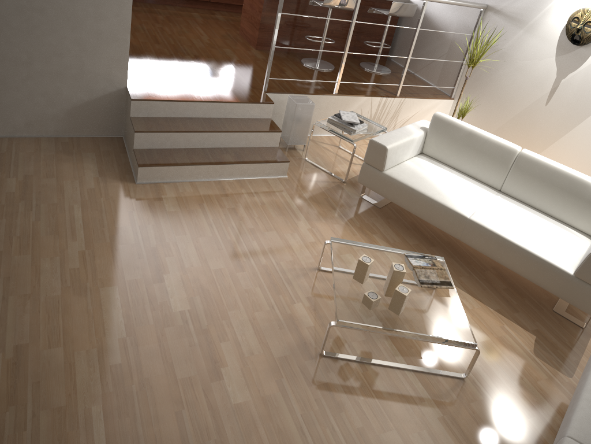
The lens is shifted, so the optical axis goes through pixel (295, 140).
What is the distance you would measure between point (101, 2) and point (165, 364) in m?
2.59

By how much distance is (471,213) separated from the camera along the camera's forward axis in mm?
3485

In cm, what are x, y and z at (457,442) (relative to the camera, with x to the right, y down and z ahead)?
(75, 138, 232)

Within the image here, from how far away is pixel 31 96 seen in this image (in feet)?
12.6

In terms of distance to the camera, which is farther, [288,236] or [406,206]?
[406,206]

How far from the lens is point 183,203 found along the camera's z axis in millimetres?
3571

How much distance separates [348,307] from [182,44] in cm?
370

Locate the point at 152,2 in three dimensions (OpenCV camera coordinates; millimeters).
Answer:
(-1912, -1857, 6764)

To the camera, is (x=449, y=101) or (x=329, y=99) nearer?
(x=329, y=99)

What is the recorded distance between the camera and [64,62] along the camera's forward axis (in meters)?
3.81

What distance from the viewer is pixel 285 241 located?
3.41 metres

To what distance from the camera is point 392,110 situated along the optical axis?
5.35 m

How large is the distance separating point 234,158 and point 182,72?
3.71ft

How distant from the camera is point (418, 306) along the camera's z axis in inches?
107

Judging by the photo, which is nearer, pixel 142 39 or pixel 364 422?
pixel 364 422

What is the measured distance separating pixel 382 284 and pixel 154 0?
5.32 m

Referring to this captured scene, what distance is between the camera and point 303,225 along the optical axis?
3634mm

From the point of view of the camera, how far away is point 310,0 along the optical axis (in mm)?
5538

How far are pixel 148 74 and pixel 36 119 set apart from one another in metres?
0.98

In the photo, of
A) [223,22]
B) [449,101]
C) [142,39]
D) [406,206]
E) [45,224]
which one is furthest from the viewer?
[223,22]

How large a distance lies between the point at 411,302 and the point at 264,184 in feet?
5.39

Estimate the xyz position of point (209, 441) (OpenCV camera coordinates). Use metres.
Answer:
(-0.35, 1.24, 2.09)

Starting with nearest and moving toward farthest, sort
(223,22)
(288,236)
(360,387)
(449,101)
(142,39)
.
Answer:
1. (360,387)
2. (288,236)
3. (142,39)
4. (449,101)
5. (223,22)
